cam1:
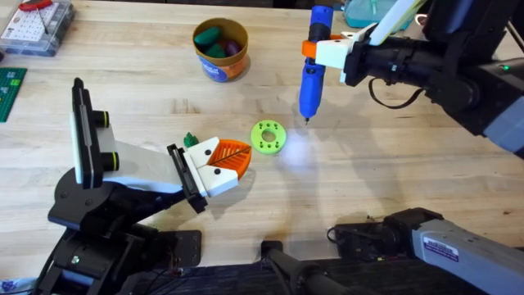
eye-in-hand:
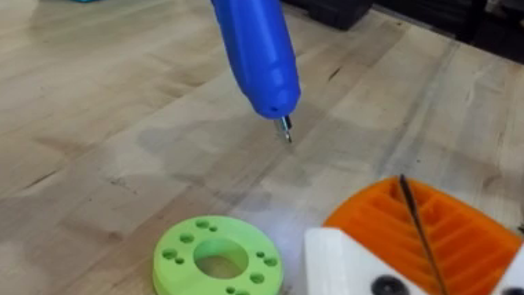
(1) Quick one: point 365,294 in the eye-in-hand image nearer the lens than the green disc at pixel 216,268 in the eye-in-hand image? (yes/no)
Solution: yes
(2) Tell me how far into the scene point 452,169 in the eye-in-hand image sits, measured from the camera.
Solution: 51.4 centimeters
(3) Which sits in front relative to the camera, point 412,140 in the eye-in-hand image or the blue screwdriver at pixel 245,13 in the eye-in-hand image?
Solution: the blue screwdriver at pixel 245,13 in the eye-in-hand image
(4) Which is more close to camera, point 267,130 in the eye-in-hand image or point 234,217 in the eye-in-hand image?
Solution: point 234,217 in the eye-in-hand image
